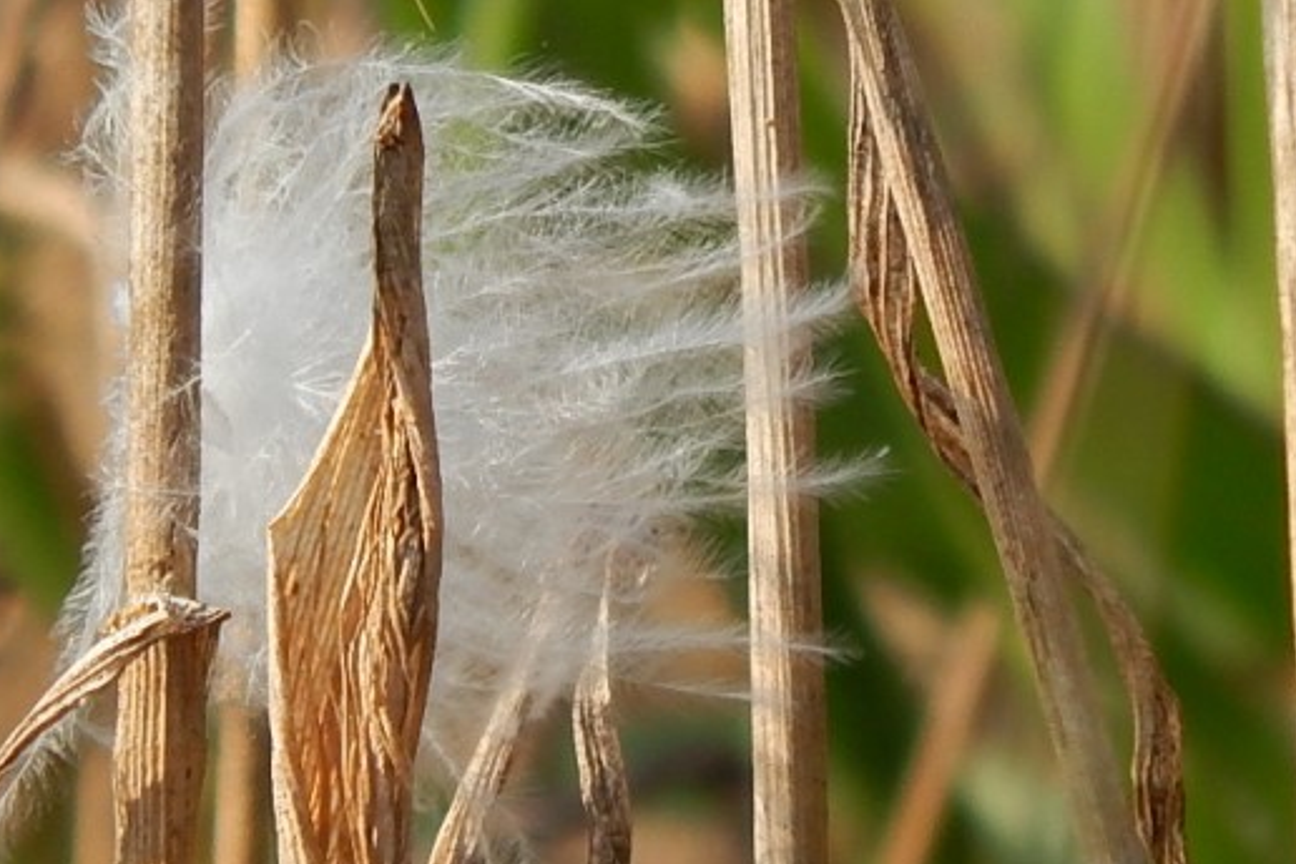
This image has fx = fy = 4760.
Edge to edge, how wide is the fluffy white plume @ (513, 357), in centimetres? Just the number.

3

